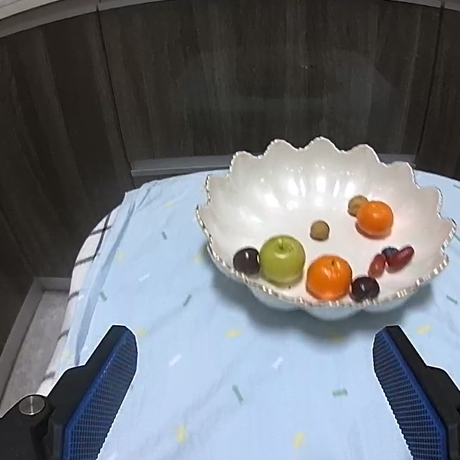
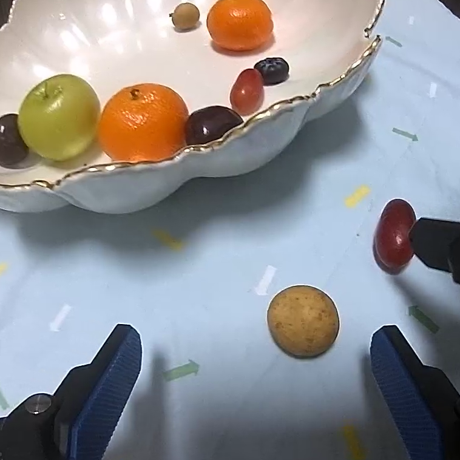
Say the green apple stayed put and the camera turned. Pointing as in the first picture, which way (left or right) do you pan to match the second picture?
right
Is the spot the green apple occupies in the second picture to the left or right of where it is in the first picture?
left
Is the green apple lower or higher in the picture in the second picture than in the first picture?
higher
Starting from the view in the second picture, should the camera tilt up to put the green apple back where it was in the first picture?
yes
